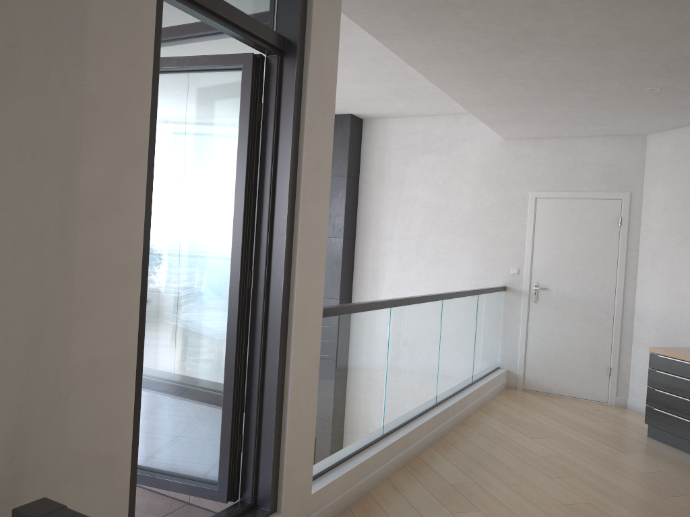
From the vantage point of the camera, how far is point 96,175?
172 cm

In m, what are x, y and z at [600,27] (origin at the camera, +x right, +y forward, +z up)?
(1.40, 3.26, 1.26)

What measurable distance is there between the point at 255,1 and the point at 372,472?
261 centimetres

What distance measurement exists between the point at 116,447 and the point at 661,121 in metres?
5.23

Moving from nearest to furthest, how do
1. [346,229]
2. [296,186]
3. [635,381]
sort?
[296,186] < [635,381] < [346,229]

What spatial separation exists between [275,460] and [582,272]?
448cm

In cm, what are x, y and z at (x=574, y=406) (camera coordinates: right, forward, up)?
(223, 582, -145)

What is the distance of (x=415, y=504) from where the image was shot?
3.35m

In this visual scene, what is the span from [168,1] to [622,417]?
5.23 metres

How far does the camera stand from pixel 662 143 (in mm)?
5676

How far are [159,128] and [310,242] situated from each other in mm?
904

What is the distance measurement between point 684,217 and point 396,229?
9.83 ft

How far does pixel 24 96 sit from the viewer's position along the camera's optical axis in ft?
3.30

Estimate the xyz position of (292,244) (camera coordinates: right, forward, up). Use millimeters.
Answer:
(-235, 2688, 65)

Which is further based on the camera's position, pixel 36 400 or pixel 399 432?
pixel 399 432

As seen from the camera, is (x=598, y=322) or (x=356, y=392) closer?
(x=356, y=392)

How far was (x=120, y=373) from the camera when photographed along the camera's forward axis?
72.4 inches

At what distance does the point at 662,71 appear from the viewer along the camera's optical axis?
12.9 feet

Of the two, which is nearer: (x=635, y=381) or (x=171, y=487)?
(x=171, y=487)

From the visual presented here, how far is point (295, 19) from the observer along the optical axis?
2.63 m

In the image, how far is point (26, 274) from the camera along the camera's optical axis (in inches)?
43.0

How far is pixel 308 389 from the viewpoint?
112 inches

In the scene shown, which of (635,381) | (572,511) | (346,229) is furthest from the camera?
(346,229)
